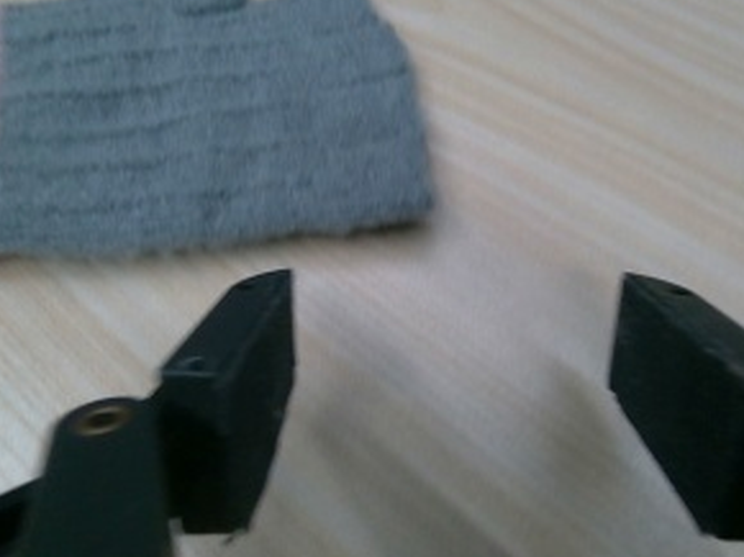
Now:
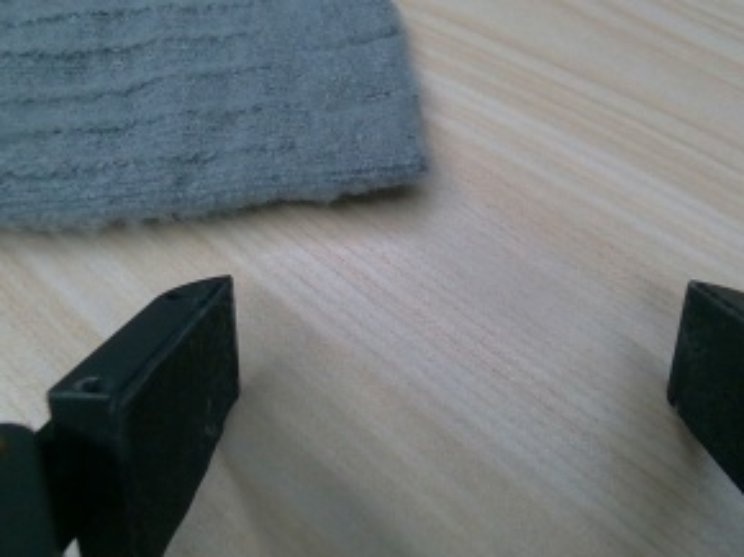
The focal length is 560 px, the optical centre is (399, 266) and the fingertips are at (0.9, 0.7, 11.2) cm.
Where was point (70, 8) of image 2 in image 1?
[104, 49]
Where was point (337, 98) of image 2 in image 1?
[350, 136]
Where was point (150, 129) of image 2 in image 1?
[179, 166]
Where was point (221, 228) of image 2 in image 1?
[245, 257]
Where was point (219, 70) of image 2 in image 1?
[241, 108]
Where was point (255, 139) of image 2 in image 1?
[275, 175]
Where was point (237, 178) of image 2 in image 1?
[259, 212]
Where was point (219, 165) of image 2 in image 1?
[242, 200]
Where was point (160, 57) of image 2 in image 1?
[187, 96]
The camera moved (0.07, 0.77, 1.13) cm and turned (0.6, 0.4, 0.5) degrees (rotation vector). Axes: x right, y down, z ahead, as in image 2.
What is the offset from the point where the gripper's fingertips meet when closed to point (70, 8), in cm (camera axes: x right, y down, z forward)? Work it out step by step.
In image 1: (104, 49)
Lens distortion: small
Corrected for the turn = (104, 49) rotated by (-0.6, -0.4, -0.5) degrees = (98, 58)
Shift in y = 58 - 8 = 50 px
Pixels from centre = 58 - 266 = -208 px
Depth = (focal length · move down - pixels from centre · move ahead) / shift = (560 · 0.77 - (-208) · 1.13) / 50 = (431.2 - (-235.04)) / 50 = 666.24 / 50 = 13.3 cm
Right of the camera = (x - centre x) · depth / focal length = (70 - 399) · 13.3 / 560 = -7.8 cm
Down from the camera = (y - centre y) · depth / focal length = (8 - 266) · 13.3 / 560 = -6.1 cm
From the fingertips = (right, down, depth) - fingertips = (-7.8, -6.1, 13.3) - (0.9, 0.7, 11.2) = (-8.7, -6.8, 2.1) cm
Would closing now pinch that exact spot? no
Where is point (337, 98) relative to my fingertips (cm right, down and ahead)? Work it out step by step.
In image 1: (350, 136)
Lens distortion: small
Corrected for the turn = (350, 136) rotated by (-0.6, -0.4, -0.5) degrees = (345, 143)
Shift in y = 143 - 98 = 45 px
Pixels from centre = 143 - 266 = -123 px
Depth = (focal length · move down - pixels from centre · move ahead) / shift = (560 · 0.77 - (-123) · 1.13) / 45 = (431.2 - (-138.99)) / 45 = 570.19 / 45 = 12.7 cm
Right of the camera = (x - centre x) · depth / focal length = (337 - 399) · 12.7 / 560 = -1.4 cm
Down from the camera = (y - centre y) · depth / focal length = (98 - 266) · 12.7 / 560 = -3.8 cm
From the fingertips = (right, down, depth) - fingertips = (-1.4, -3.8, 12.7) - (0.9, 0.7, 11.2) = (-2.3, -4.5, 1.5) cm
Would closing now pinch that exact spot? no
